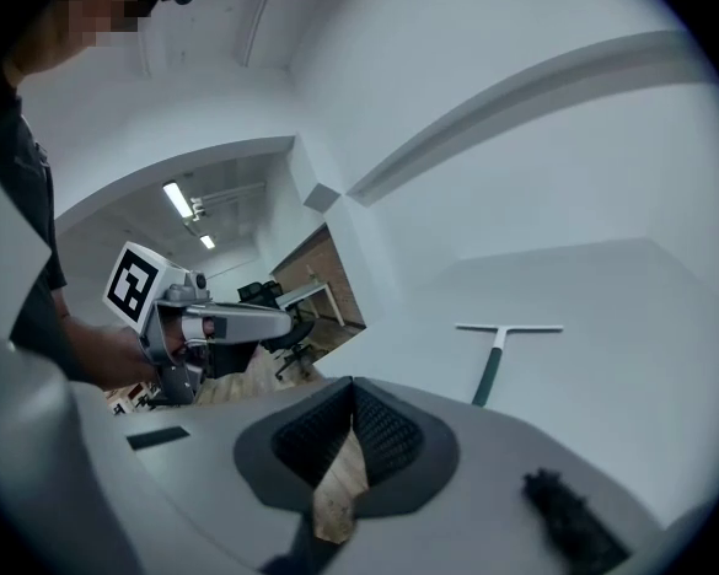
i need the depth for the squeegee
(Unit: meters) Leave out the unit. Answer 'None' if you can't see it.

0.320

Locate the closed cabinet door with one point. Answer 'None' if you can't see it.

None

